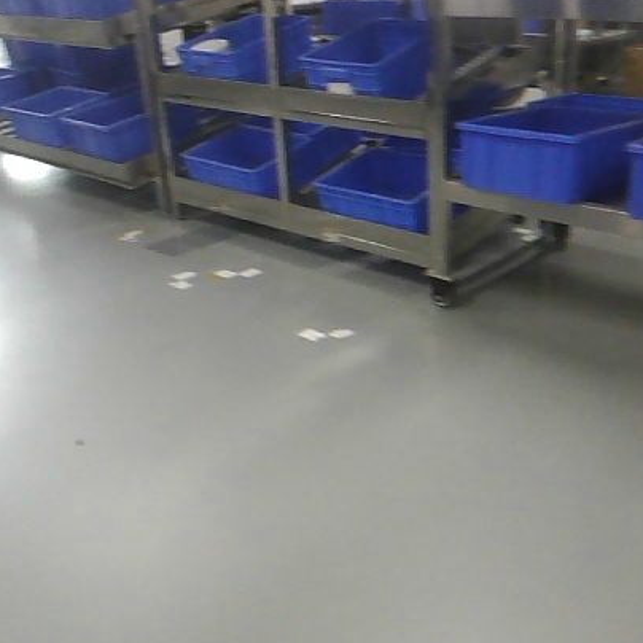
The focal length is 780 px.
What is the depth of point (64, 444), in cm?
175.3
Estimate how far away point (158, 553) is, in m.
1.413
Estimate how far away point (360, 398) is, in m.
1.918
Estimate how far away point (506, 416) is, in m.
1.806
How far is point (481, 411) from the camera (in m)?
1.852
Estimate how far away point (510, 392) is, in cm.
191.0
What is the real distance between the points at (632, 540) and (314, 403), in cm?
79.3
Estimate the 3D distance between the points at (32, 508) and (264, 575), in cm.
51.8
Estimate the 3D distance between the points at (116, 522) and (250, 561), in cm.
29.2
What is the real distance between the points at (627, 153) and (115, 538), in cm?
134.3
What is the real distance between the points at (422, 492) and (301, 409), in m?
0.426
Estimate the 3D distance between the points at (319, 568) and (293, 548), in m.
0.081
